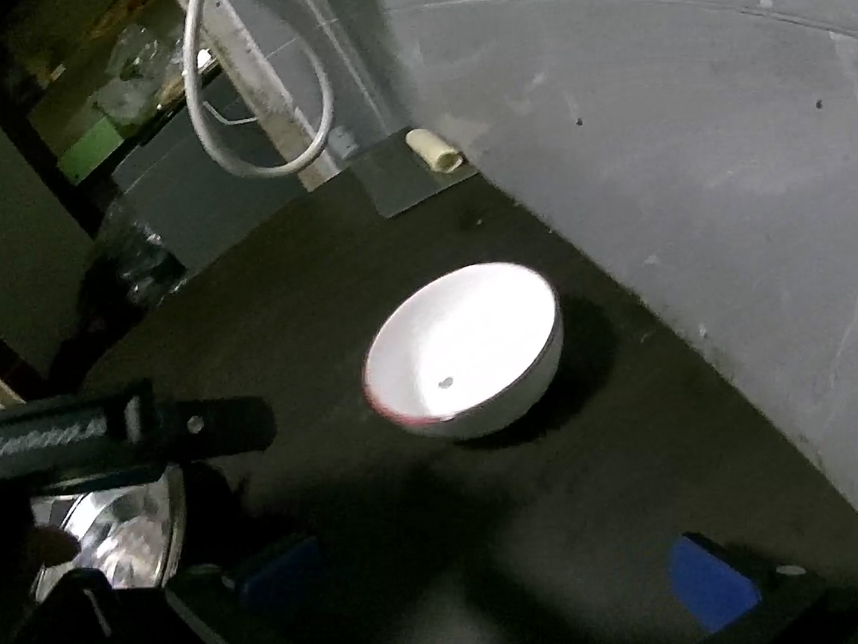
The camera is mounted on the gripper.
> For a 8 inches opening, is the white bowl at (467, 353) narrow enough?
Yes
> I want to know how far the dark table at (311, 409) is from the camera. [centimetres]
About 30.0 centimetres from the camera.
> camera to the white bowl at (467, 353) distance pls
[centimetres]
Depth: 25.2 centimetres.
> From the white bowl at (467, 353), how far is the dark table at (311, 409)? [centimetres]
I'd say 10.7 centimetres.
